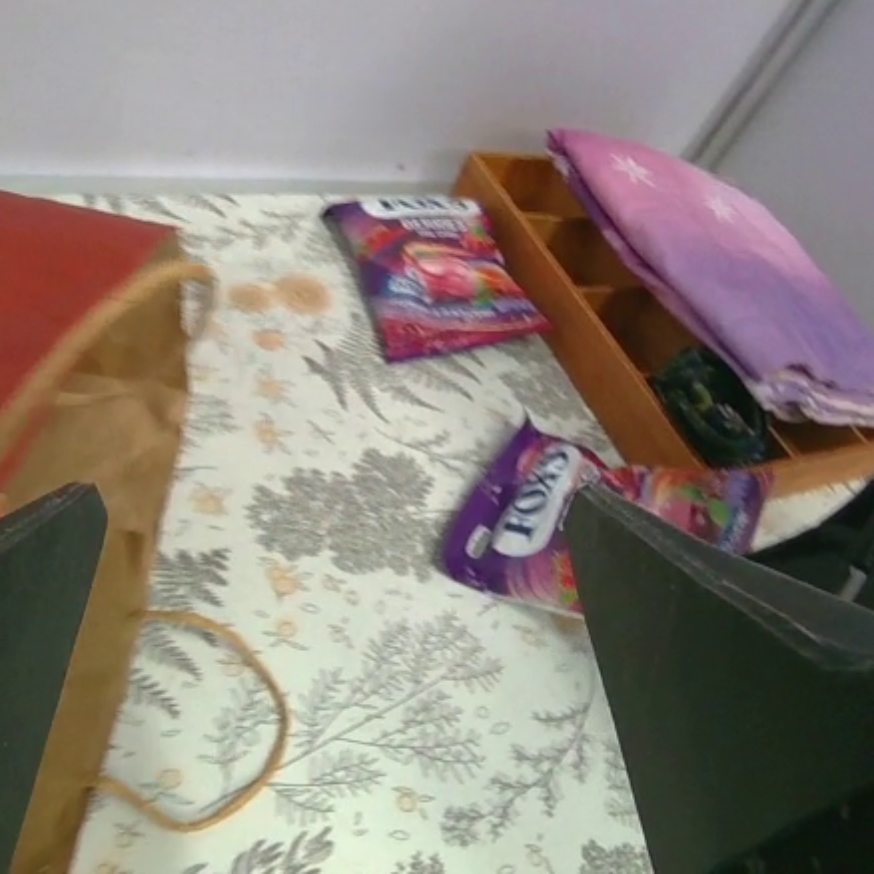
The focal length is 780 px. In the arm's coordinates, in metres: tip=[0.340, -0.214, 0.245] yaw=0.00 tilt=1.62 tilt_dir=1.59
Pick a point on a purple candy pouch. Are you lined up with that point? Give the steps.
Purple candy pouch: at (437, 286)
Where the gripper would land if lowered vertically: (162, 823)
Error right in the image ~ 0.135 m
Error up in the image ~ 0.356 m
Image right, in the arm's axes = (cos(yaw), sin(yaw)) = (cos(0.00), sin(0.00)) = (1.000, 0.000)
Image up, in the arm's axes = (-sin(yaw), cos(yaw)) = (0.000, 1.000)
Move = error right * image right + error up * image up = 0.135 * (1.000, 0.000) + 0.356 * (0.000, 1.000) = (0.135, 0.356) m
Goal = tip + move = (0.340, -0.214) + (0.135, 0.356) = (0.475, 0.142) m
Length of the move = sqrt(0.135**2 + 0.356**2) = 0.381 m
Lined up (within 0.02 m)? 0.381 >= 0.02, so no
